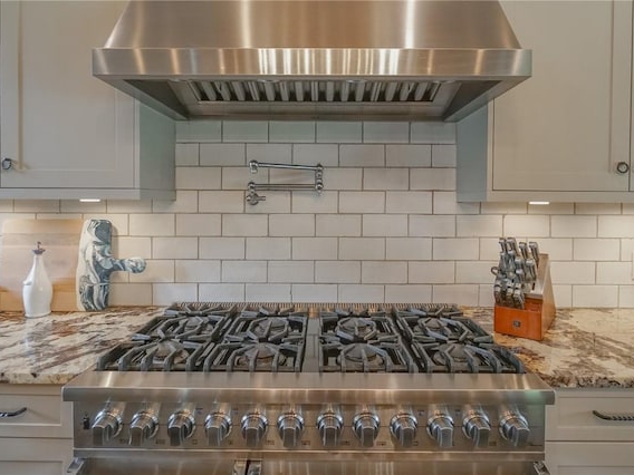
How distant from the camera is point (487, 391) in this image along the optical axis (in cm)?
106

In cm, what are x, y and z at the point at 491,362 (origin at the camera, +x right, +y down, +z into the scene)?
(47, 34, 118)

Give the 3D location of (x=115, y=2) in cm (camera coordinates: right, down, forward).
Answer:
(-69, -80, 147)

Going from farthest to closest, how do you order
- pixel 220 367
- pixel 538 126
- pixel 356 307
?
pixel 356 307
pixel 538 126
pixel 220 367

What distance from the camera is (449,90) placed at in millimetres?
1524

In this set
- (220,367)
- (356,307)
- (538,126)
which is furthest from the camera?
(356,307)

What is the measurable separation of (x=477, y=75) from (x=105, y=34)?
1.22 m

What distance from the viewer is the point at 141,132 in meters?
1.51

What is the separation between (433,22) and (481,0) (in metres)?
0.18

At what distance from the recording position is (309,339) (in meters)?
1.40

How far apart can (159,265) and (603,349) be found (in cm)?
162

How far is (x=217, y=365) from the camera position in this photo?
45.7 inches

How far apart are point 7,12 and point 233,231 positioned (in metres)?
1.08

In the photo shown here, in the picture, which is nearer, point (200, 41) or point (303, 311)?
point (200, 41)

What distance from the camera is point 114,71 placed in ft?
3.92

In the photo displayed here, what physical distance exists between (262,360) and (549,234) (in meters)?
1.30

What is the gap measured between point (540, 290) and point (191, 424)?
1118 millimetres

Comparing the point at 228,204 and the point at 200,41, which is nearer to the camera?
the point at 200,41

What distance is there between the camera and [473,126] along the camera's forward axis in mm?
1625

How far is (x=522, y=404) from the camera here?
107 centimetres

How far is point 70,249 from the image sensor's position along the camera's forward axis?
5.79 ft

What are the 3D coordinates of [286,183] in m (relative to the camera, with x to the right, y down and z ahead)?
(-0.13, -0.23, 1.81)

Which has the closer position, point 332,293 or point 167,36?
point 167,36
